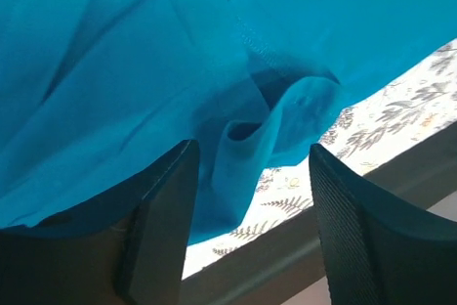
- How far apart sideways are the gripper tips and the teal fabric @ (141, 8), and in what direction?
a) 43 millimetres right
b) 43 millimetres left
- b)
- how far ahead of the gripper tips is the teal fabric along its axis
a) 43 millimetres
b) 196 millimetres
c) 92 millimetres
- a)
